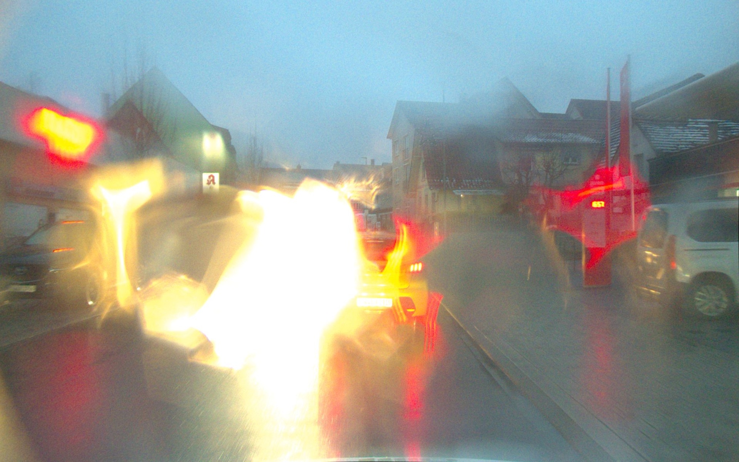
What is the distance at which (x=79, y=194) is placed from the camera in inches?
826

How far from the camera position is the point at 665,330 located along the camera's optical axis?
28.0 ft

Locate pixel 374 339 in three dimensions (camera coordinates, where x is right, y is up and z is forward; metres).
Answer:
(-0.01, -1.49, 8.65)

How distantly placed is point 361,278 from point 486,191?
34021mm

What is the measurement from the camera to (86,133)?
21.1m

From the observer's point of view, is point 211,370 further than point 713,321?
No

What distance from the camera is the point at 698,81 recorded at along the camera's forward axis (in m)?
16.6

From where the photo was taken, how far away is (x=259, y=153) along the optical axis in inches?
1473

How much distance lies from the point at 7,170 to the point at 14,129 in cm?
106

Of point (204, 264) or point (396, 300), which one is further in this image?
point (204, 264)

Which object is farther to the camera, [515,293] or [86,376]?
[515,293]

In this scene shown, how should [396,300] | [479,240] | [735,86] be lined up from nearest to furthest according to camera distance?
[396,300] → [735,86] → [479,240]

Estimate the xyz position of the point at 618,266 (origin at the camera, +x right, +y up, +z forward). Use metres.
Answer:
(5.80, -0.90, 14.87)

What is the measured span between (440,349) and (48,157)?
1561cm

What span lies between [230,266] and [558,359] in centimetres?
1914

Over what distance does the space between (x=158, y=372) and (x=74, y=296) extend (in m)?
6.03

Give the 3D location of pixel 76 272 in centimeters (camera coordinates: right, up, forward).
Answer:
(-560, -80, 1163)

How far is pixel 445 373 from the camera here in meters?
6.55

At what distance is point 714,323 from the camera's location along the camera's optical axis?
9.15 meters

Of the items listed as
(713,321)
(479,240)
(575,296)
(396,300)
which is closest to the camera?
(396,300)

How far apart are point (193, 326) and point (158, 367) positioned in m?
2.90

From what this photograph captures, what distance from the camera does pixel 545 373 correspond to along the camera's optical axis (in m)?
6.44

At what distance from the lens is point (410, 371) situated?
8719mm
